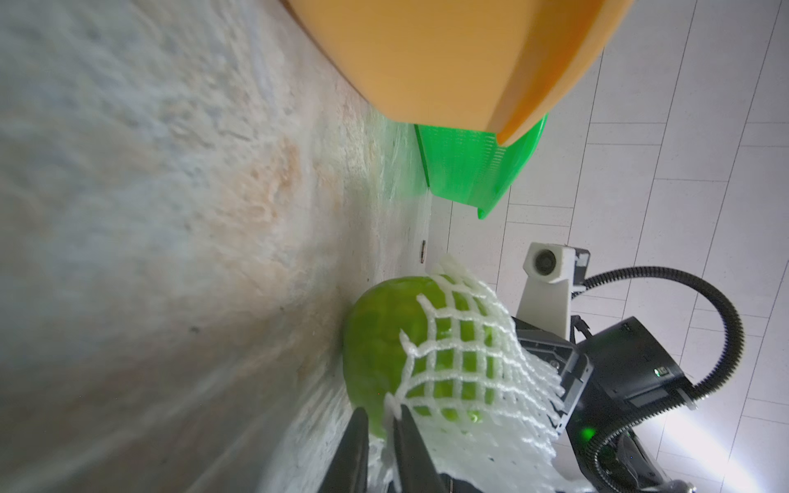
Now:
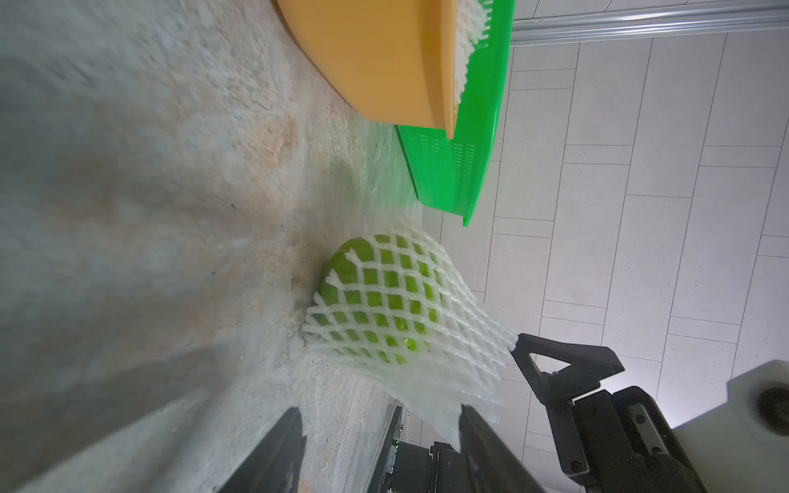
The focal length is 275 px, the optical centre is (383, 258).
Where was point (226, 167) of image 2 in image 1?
[174, 271]
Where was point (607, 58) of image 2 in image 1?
[643, 20]
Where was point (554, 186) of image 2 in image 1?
[575, 170]
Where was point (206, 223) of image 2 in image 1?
[139, 392]
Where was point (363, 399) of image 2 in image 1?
hidden
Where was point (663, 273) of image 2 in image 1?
[689, 264]
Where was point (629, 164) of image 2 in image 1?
[660, 145]
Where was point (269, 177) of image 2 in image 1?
[258, 248]
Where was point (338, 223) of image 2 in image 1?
[354, 260]
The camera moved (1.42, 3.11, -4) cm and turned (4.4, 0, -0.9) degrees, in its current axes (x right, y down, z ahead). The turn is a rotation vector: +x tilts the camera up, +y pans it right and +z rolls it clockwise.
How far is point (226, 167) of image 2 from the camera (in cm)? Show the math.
In image 1: (174, 271)
Lens distortion: small
Corrected for the turn = (174, 271) rotated by (-4.4, 0, 0.9) degrees = (172, 289)
Parallax in y = 289 - 167 = 122 px
Pixels from centre = 289 - 258 = 31 px
Depth = (focal length * move down - pixels from centre * move ahead) / parallax = (275 * 3.11 - 31 * (-4)) / 122 = (855.25 - (-124)) / 122 = 979.25 / 122 = 8.0 cm
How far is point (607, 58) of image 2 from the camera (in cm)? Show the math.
In image 1: (643, 20)
Lens distortion: small, but non-square pixels can throw off triangulation
Depth by eye: about 57.0 cm
